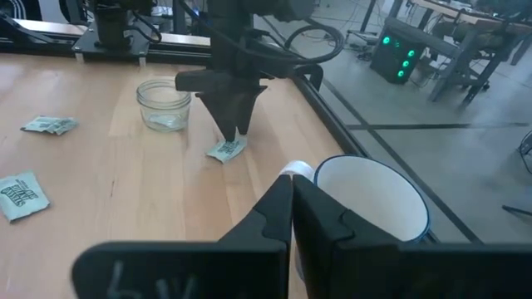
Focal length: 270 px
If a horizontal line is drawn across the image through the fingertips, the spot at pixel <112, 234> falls below it.
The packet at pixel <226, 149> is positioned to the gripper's left.
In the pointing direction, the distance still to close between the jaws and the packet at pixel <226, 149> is 0.253 m.
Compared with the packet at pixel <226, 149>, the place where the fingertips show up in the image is lower.
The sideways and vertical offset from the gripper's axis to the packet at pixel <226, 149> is 0.065 m to the left and 0.075 m down.
